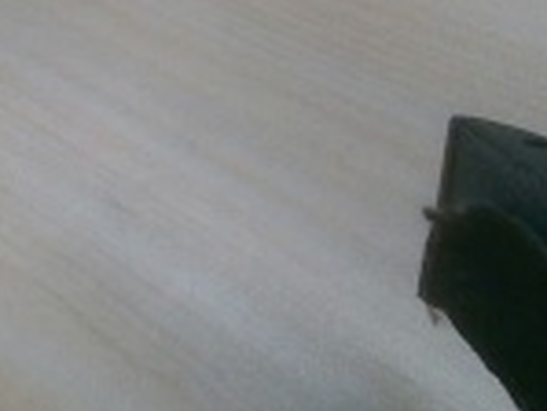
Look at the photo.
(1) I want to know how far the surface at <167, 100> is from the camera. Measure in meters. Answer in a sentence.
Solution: The camera sees the surface at <167, 100> at a depth of 0.165 m.
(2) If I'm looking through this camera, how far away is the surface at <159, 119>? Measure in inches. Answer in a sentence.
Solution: The camera is separated from the surface at <159, 119> by 6.4 in.
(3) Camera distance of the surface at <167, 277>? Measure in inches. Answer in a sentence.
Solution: The camera is separated from the surface at <167, 277> by 5.8 in.
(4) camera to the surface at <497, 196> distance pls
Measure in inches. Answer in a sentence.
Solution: The surface at <497, 196> has a depth from the camera of 3.7 in.
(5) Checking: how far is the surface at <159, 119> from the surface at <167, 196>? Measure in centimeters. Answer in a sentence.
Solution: As the crow flies, the surface at <159, 119> to the surface at <167, 196> is 1.8 cm.
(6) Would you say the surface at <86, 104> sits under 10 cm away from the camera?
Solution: no
